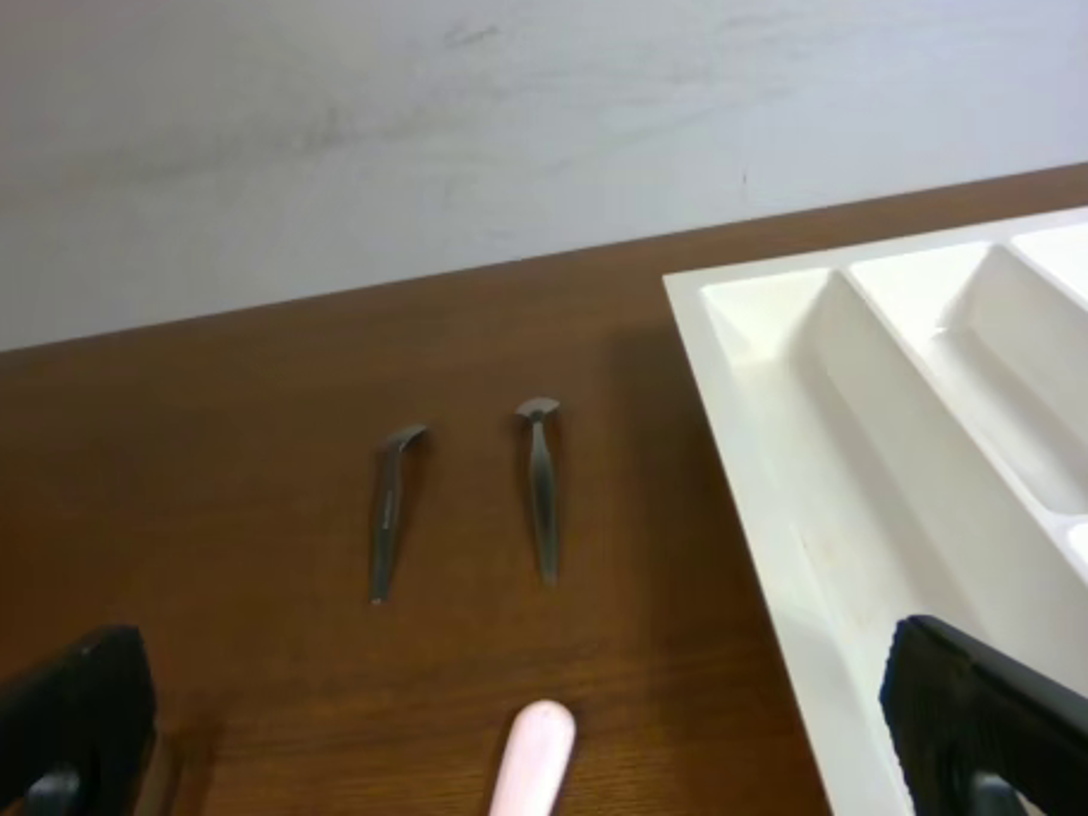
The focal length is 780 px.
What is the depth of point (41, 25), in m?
0.535
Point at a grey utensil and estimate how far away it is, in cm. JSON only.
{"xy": [539, 408], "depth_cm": 43.1}
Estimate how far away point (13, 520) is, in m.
0.438
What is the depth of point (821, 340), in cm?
41.7
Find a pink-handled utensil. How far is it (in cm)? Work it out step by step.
Location: (539, 743)
Opposite edges: (506, 754), (564, 769)
Size in pixels = sqrt((564 - 506)**2 + (769 - 754)**2) = 60 px
Physical size ~ 1.9 cm
Depth = focal length * physical size / size in pixels = 780 * 1.9 / 60 = 24.7 cm
